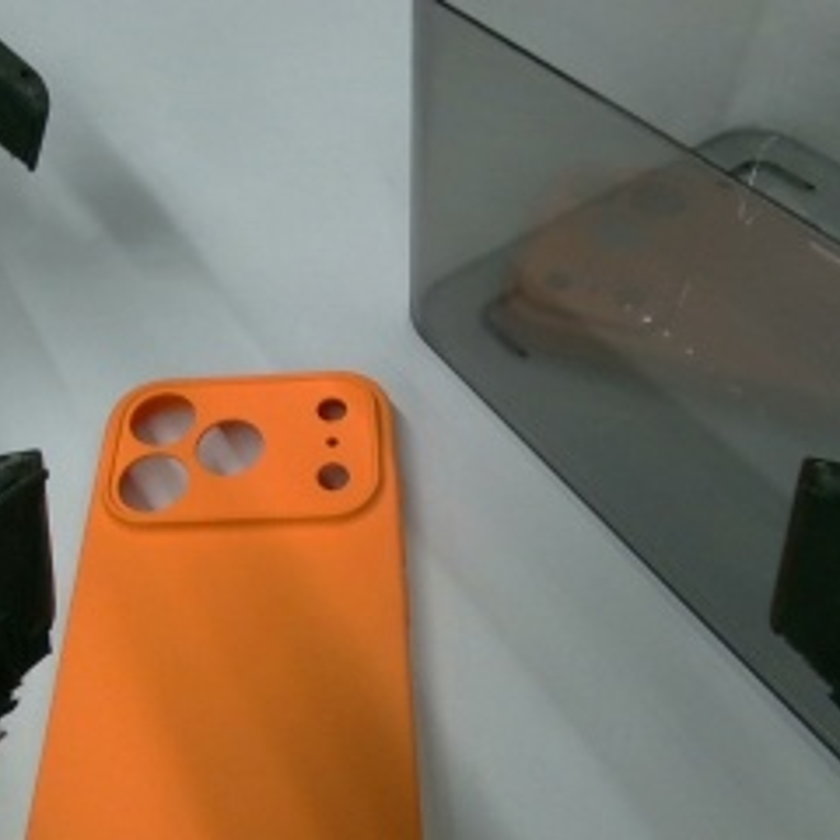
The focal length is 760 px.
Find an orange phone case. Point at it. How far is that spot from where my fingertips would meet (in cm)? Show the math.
Where the fingertips would meet: at (395, 464), depth ~ 11.2 cm
Orange phone case: at (229, 726), depth ~ 15.2 cm
Forward = object depth - fingertip depth = 15.2 - 11.2 = 4.0 cm
Right of the fingertips ~ -3.0 cm
Down from the fingertips ~ 5.5 cm
Distance = sqrt(forward**2 + right**2 + down**2) = sqrt(4.0**2 + (-3.0)**2 + 5.5**2) = 7.4 cm
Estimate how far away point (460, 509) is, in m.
0.190
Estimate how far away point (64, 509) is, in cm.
19.8
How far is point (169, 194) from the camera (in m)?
0.271
